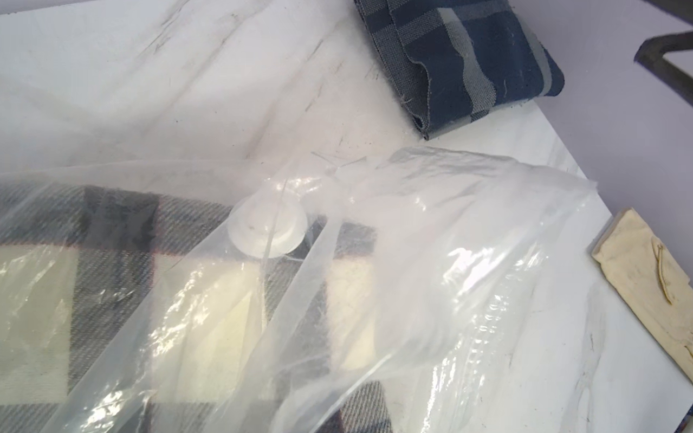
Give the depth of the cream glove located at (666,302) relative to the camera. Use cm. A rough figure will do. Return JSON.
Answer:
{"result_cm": 56}
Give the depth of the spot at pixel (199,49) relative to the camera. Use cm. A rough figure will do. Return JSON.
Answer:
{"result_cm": 39}
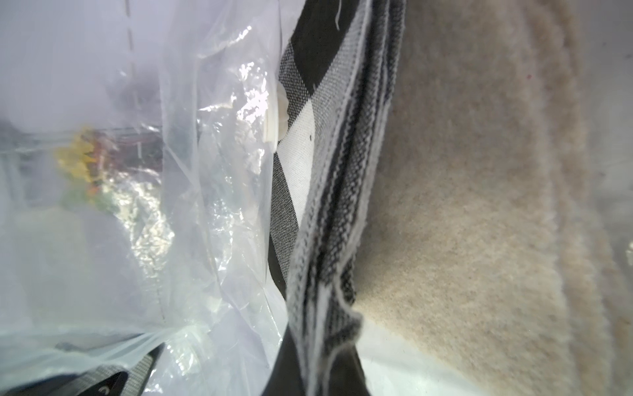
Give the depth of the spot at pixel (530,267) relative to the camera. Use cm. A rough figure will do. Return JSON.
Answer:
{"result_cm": 8}
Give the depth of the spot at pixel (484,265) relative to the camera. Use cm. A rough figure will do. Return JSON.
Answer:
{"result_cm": 9}
